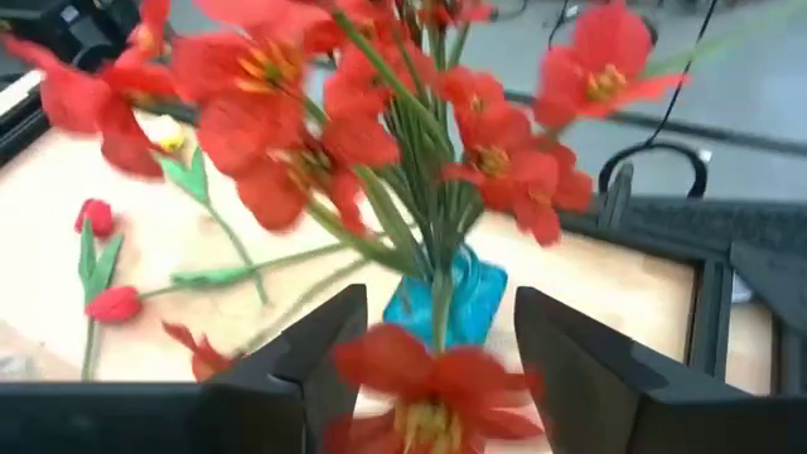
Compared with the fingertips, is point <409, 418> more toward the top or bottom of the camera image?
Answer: Point <409, 418> is closer to the bottom edge than the fingertips.
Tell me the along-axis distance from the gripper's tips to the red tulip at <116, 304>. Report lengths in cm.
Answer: The red tulip at <116, 304> is 24.1 cm ahead.
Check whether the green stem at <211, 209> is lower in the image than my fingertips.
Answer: No.
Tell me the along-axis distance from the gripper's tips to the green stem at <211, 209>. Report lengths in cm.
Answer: The green stem at <211, 209> is 35.1 cm ahead.
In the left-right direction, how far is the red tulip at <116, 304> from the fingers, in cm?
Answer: About 28.7 cm left, I think.
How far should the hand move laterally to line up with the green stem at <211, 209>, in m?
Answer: About 0.236 m left.
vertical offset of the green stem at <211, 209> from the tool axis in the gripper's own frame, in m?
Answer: Move 0.088 m down.
